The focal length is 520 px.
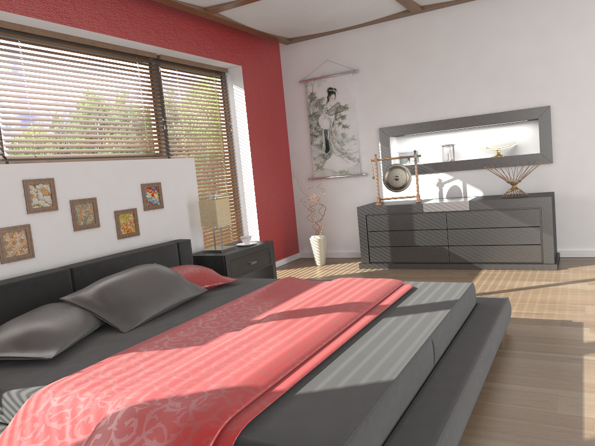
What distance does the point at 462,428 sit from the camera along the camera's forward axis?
1.73 m

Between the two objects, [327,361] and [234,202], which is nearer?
[327,361]

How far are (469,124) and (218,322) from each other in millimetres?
3512

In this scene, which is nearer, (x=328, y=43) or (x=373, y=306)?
(x=373, y=306)

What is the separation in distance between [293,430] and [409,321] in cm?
99

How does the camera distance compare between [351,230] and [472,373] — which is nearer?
[472,373]

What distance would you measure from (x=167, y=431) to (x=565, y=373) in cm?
178

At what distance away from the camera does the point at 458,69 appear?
492cm

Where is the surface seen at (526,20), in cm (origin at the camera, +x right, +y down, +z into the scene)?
(204, -180, 459)

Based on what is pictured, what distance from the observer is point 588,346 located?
2560 millimetres

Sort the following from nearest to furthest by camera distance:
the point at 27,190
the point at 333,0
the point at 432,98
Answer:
1. the point at 27,190
2. the point at 333,0
3. the point at 432,98

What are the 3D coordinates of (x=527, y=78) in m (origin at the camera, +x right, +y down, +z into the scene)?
(2.08, -1.31, 4.65)

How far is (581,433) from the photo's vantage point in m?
1.80

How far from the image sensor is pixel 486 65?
479cm

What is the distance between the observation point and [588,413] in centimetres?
193

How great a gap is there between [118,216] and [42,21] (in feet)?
4.35

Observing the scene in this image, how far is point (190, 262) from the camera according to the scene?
3.95 metres

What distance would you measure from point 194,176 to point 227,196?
3.18 feet

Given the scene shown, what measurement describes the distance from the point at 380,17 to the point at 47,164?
3289mm

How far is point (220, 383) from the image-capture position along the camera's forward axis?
5.32ft

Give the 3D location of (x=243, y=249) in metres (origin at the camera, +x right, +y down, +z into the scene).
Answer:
(-0.44, 0.21, 4.15)

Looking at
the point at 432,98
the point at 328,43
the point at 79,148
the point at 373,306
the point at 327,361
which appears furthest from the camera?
the point at 328,43

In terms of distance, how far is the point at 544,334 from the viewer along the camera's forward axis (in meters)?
2.79
